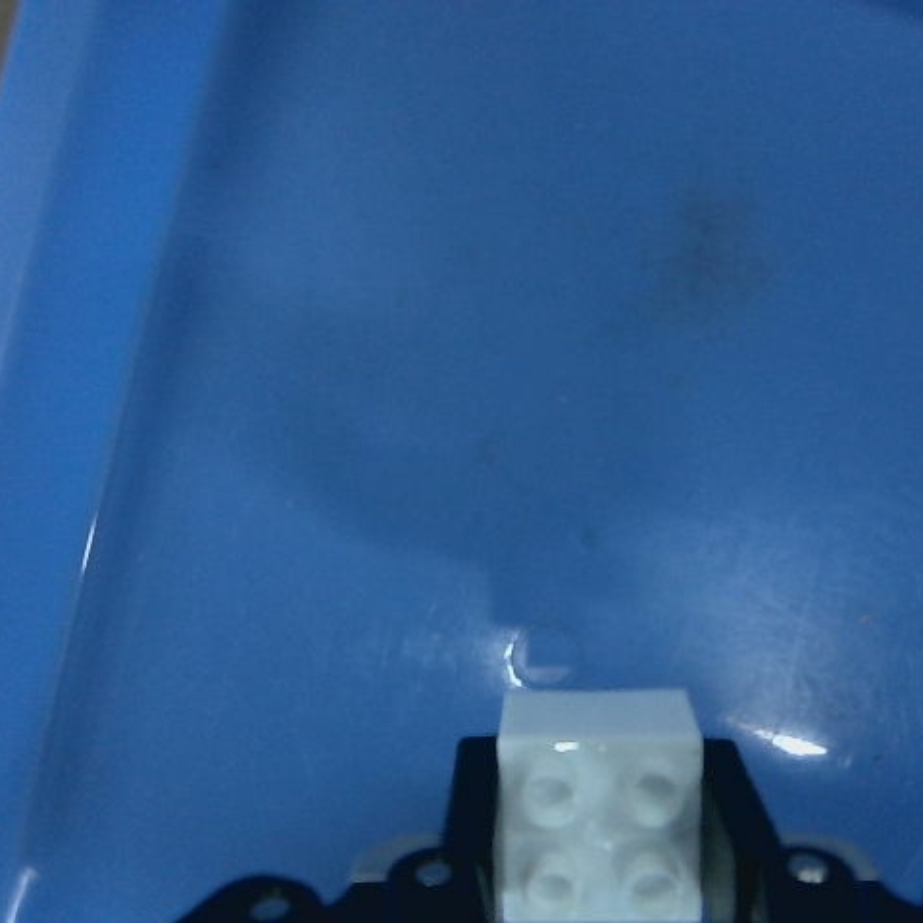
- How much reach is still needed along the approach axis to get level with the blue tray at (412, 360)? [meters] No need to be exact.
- About 0.04 meters along the axis.
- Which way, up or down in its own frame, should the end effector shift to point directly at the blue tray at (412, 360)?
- Move the gripper up.
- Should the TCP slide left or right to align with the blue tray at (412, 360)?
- The blue tray at (412, 360)? left.
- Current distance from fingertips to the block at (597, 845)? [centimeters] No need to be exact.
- That's about 3 centimeters.
